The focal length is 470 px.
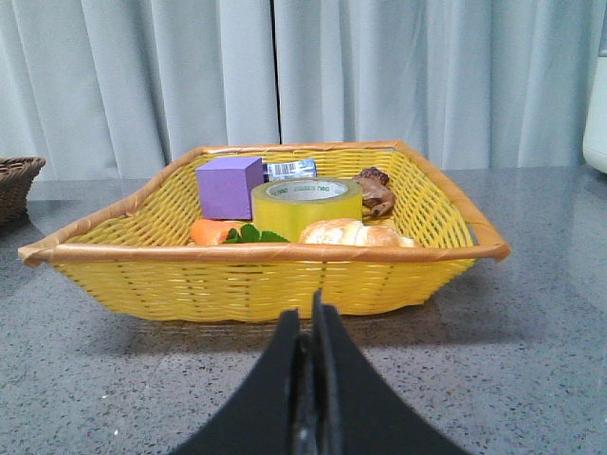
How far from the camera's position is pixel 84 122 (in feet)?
2.57

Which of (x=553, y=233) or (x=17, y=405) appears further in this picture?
(x=553, y=233)

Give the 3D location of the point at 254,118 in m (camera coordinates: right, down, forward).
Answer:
(-0.074, -0.158, 0.756)

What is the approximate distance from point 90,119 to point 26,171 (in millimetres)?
229

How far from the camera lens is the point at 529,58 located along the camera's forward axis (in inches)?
27.80

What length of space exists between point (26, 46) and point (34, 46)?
14mm

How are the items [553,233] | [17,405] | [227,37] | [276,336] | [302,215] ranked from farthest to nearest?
[227,37]
[553,233]
[302,215]
[17,405]
[276,336]

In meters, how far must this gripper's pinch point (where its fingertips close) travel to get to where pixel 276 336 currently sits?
0.02

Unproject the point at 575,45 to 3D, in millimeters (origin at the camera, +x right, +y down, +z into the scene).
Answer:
(404, -251, 692)

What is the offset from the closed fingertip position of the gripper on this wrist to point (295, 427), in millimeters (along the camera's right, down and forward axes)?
(-4, -2, -50)

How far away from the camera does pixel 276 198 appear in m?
0.43

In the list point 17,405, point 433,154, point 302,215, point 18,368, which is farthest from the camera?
point 433,154

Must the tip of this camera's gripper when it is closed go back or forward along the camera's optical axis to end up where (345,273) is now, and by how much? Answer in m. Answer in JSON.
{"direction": "forward", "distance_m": 0.166}

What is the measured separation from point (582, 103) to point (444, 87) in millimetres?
208

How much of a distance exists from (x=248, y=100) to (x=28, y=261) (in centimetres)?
52.3

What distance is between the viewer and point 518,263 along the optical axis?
0.41 meters

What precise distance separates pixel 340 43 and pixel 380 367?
1.865ft

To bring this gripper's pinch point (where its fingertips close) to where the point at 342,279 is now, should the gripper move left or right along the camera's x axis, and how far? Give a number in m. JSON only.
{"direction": "right", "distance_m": 0.023}

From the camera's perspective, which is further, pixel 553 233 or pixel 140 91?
pixel 140 91

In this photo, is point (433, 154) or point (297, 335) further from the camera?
point (433, 154)

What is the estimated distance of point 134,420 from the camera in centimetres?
25.4

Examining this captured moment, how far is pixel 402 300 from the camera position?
31.1 centimetres

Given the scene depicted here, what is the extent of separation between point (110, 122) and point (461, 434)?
715 mm

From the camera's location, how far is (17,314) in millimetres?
374

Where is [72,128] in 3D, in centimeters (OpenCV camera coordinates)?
(-38.1, -14.7, 78.7)

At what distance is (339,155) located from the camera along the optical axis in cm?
62.8

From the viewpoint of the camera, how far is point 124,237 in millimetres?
386
